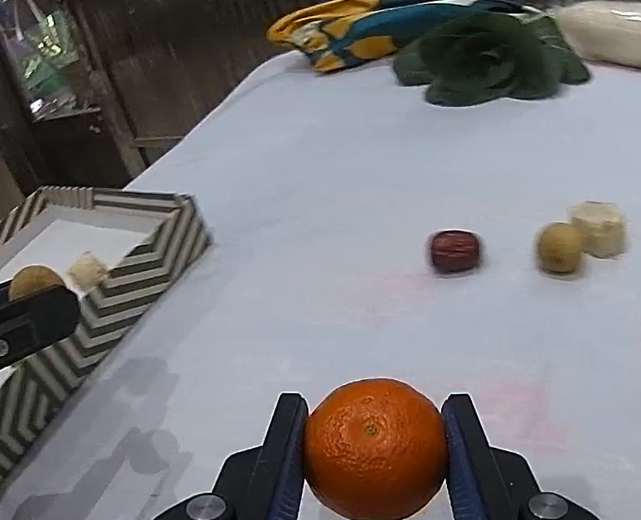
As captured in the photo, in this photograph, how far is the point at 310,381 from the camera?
221 mm

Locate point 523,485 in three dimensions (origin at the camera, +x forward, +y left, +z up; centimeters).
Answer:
(8.0, -3.6, -4.0)

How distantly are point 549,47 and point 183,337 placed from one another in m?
0.356

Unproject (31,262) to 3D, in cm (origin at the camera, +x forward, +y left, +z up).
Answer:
(39.2, 25.0, 0.0)

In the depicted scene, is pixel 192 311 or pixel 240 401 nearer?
pixel 240 401

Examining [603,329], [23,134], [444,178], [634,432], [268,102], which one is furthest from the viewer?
[23,134]

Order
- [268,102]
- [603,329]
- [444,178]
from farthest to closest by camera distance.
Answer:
[268,102], [444,178], [603,329]

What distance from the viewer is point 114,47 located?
3.478 feet

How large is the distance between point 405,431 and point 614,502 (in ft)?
0.331

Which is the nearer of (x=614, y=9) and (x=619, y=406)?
(x=619, y=406)

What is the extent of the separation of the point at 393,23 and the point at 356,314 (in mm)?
391

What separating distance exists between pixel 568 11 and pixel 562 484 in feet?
1.440

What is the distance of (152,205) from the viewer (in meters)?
0.344

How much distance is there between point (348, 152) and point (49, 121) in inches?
65.43

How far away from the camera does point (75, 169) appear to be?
1.748 m

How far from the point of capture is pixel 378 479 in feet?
0.322

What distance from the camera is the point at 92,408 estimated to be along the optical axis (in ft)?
0.791

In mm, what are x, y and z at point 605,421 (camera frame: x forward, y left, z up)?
(164, -107, -61)

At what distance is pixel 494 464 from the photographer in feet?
0.283

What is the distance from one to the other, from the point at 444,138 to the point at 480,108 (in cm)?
5.8

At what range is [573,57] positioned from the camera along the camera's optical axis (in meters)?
0.395

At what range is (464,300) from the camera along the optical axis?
235 millimetres

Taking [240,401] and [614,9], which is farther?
[614,9]
